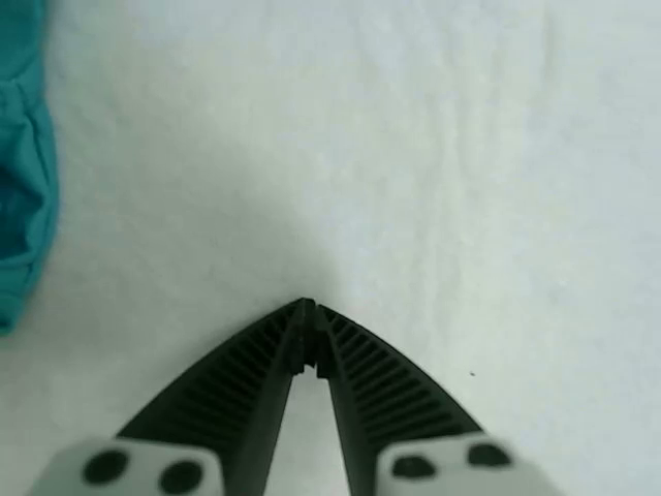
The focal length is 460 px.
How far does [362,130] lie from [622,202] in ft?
0.217

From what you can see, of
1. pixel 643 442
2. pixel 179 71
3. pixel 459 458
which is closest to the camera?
pixel 459 458

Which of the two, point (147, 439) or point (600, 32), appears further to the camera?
point (600, 32)

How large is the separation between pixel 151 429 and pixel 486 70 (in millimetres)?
101

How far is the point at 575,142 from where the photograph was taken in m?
0.111

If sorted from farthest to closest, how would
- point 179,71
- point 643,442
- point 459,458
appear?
point 643,442
point 179,71
point 459,458

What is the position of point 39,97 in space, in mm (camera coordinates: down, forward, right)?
(-33, 102, -66)

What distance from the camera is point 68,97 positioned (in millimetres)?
103

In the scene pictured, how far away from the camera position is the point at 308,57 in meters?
0.103

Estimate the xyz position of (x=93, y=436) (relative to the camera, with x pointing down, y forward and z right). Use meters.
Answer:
(0.049, 0.121, -0.064)

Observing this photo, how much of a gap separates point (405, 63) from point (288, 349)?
0.071 m

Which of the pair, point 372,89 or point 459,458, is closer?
point 459,458

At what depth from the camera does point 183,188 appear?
108mm

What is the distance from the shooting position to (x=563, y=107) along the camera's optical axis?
109 mm

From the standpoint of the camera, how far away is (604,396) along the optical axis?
12.5 cm

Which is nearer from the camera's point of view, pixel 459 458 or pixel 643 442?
pixel 459 458

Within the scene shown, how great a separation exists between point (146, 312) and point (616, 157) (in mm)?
120

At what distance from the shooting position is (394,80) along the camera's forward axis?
0.105 meters

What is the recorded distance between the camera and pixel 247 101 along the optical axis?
105 mm

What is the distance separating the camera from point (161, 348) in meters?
0.117

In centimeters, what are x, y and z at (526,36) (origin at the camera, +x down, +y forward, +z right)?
(-4.7, 10.5, 4.2)

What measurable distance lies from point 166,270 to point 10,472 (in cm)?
7.1
